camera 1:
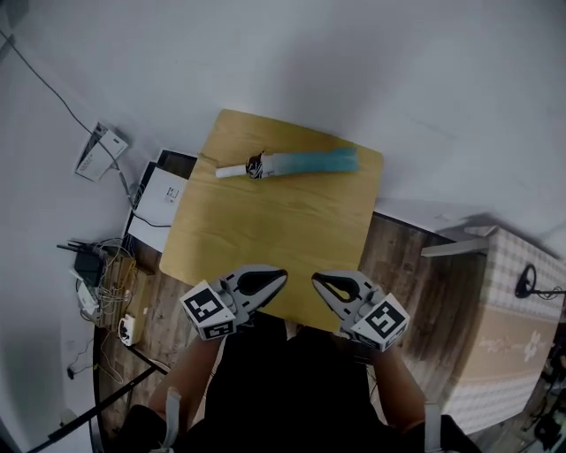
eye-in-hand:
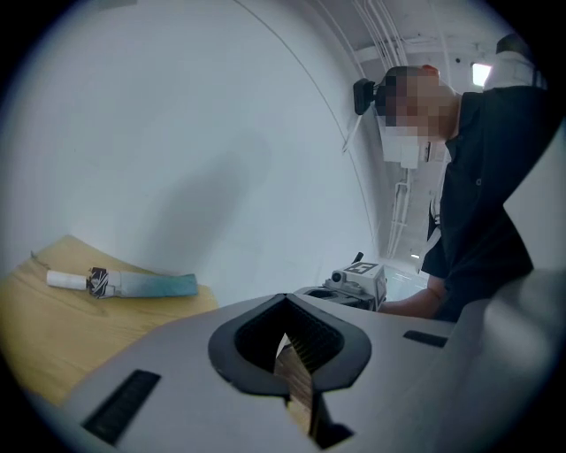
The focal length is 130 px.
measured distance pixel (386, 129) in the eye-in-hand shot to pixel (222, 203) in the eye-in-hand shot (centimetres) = 204.6
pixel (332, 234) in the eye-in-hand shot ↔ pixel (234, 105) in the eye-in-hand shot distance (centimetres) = 119.7
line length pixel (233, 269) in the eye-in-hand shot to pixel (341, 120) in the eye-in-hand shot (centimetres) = 143.7
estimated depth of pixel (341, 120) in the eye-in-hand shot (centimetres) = 95.2
